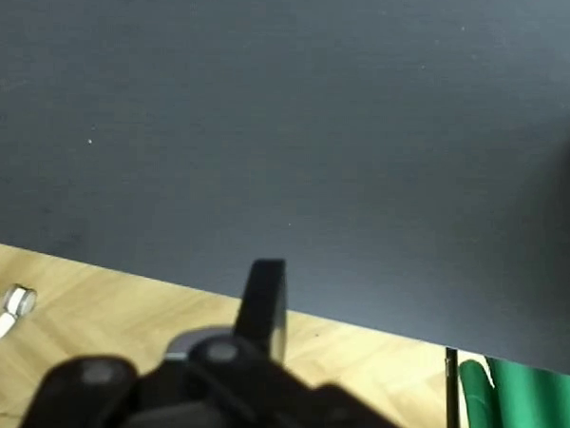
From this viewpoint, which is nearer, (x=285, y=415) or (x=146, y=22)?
(x=285, y=415)

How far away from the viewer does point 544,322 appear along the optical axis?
1.926ft

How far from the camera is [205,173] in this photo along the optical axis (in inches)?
22.52

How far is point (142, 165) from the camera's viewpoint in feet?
1.905

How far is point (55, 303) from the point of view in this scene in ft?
5.692

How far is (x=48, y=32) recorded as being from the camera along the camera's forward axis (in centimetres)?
53.5

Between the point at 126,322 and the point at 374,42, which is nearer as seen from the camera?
the point at 374,42

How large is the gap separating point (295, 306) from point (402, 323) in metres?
0.097

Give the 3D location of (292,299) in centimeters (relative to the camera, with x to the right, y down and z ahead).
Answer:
(0.7, 7.6, 62.5)

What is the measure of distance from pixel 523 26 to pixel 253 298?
39.1 centimetres

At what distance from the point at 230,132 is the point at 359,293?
181 mm

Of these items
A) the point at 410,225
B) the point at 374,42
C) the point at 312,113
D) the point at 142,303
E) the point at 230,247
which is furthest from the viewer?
the point at 142,303

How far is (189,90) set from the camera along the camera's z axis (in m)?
0.536

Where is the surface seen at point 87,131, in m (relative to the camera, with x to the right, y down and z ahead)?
(-0.156, -0.066, 0.573)

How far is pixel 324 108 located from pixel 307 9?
0.075 m

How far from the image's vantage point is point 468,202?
538mm

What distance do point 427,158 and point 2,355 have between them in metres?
1.629

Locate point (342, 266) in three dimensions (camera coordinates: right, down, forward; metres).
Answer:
(0.050, 0.045, 0.595)

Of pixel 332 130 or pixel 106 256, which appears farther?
pixel 106 256

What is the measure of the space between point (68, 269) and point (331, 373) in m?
0.668

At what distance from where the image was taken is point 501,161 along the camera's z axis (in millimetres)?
516

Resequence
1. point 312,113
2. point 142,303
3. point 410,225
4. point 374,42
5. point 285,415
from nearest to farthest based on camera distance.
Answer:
point 285,415 < point 374,42 < point 312,113 < point 410,225 < point 142,303

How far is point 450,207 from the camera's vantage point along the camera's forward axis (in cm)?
54.5
